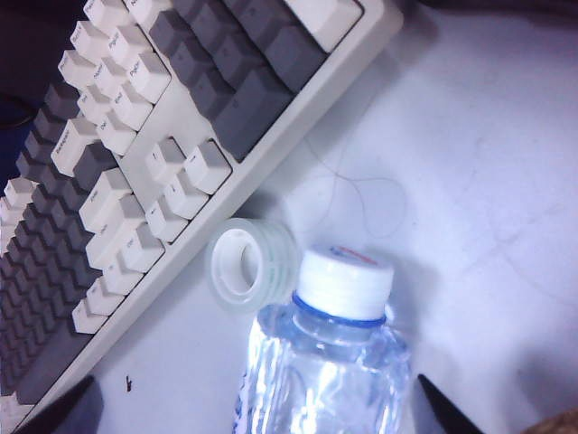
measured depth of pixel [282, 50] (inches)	6.0
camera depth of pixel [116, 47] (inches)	8.0
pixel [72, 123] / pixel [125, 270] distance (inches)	3.4
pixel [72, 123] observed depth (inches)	9.0
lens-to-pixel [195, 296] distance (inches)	9.4
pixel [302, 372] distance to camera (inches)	5.0
